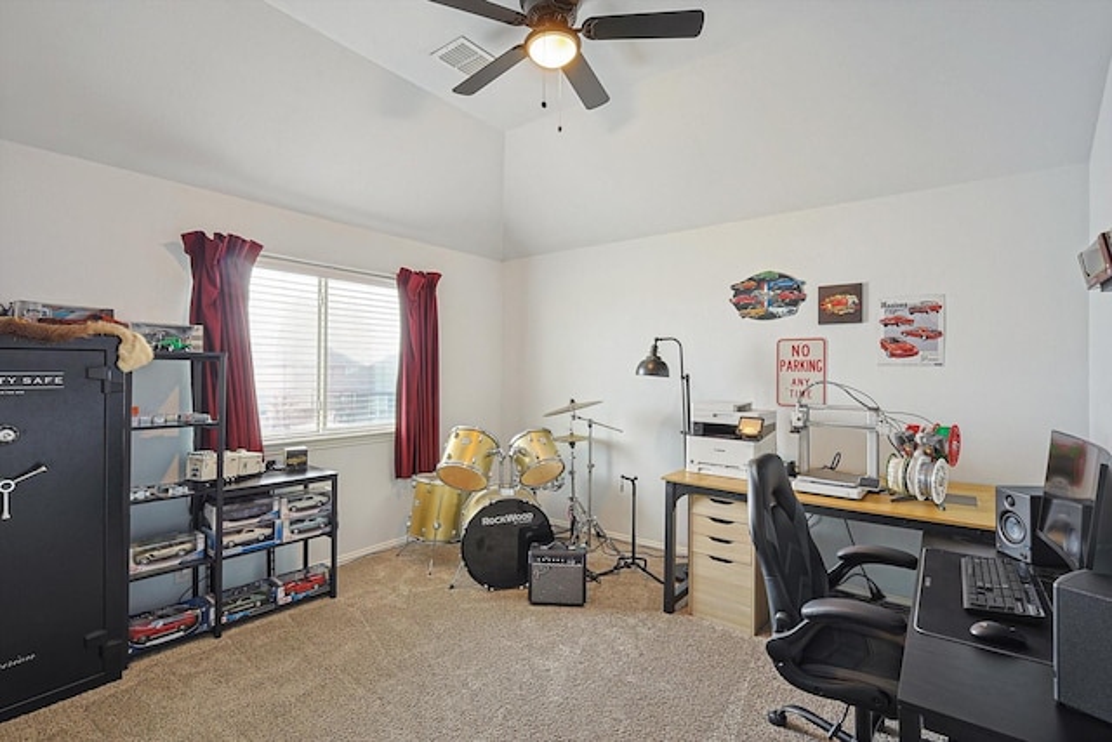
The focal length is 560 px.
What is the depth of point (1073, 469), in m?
1.745
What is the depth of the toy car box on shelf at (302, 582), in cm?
322.7
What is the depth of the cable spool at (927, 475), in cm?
249.6
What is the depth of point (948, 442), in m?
2.631
